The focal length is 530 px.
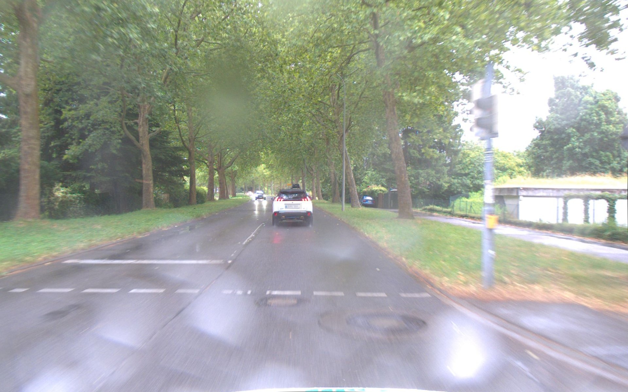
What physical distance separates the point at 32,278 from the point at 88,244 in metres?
4.79

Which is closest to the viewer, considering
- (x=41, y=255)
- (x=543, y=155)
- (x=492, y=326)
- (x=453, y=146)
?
(x=492, y=326)

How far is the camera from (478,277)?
27.8 ft

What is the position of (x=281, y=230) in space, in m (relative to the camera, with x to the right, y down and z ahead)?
(-1.56, 1.47, 21.90)

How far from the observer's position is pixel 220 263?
10.8 meters

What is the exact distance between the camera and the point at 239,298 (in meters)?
7.43

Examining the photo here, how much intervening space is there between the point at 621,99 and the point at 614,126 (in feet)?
21.3

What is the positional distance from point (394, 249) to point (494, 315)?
650 cm

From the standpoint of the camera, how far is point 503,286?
7949 millimetres

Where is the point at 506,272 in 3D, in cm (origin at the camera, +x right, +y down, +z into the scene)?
(302, 123, 851)

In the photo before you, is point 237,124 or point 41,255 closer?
point 41,255

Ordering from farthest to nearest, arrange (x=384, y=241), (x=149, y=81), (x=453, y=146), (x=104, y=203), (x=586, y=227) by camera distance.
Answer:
(x=453, y=146)
(x=104, y=203)
(x=149, y=81)
(x=586, y=227)
(x=384, y=241)

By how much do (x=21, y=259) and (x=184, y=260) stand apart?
3.09 m

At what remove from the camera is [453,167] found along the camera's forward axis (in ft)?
178

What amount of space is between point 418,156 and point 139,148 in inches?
1111

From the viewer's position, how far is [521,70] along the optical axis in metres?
21.1

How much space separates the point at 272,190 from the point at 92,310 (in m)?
15.4

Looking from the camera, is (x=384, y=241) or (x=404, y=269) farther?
(x=384, y=241)

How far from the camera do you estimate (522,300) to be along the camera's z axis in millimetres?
7478

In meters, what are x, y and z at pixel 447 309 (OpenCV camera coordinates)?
(1.67, 1.46, 6.88)

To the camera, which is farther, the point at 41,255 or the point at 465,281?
the point at 41,255

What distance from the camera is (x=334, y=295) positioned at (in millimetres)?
7952

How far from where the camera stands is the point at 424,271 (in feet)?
32.4
